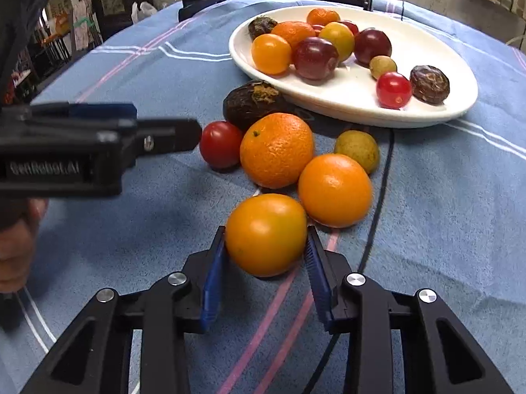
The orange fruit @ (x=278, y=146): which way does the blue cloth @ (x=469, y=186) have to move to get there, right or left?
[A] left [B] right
A
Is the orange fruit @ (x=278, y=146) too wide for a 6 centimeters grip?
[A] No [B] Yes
A
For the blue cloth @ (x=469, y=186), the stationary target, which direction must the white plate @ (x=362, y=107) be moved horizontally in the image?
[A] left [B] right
B
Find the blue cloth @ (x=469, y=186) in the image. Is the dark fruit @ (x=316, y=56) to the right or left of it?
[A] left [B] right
A
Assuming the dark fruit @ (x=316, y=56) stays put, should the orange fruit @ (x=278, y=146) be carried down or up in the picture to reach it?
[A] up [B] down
A
